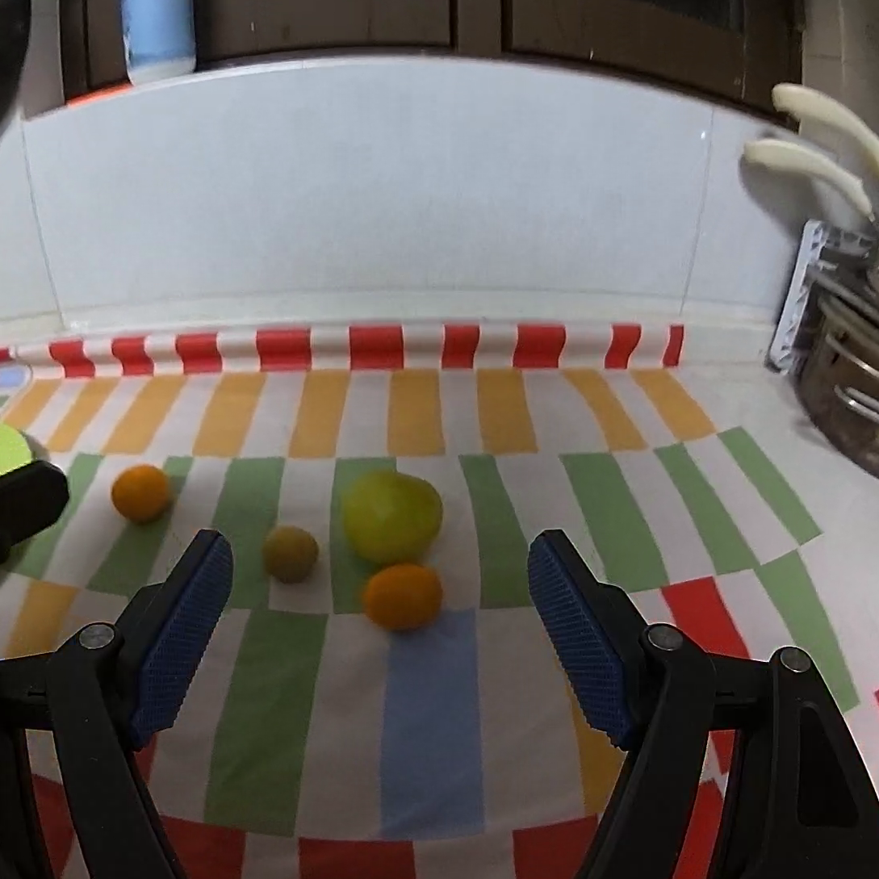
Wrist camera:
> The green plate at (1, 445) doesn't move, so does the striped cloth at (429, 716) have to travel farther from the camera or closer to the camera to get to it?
Farther.
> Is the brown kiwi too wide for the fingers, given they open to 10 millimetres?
Yes.
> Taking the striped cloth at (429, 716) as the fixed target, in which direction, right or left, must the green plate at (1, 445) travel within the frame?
Right.
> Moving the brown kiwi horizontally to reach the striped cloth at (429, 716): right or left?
Right.
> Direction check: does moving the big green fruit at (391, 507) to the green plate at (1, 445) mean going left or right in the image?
Left.
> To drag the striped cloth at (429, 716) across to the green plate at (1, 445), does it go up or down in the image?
Up.
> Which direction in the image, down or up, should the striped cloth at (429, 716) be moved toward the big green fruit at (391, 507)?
Up.
